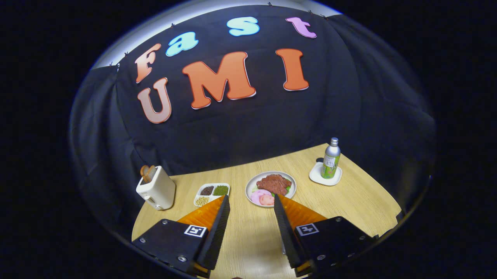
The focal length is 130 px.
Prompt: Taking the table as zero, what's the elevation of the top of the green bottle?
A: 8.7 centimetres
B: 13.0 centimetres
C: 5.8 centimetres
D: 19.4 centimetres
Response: D

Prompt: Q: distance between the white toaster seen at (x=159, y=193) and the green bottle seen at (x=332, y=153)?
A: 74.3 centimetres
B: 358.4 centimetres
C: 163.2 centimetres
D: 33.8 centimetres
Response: A

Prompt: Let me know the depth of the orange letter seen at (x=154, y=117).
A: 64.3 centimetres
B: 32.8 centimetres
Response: A

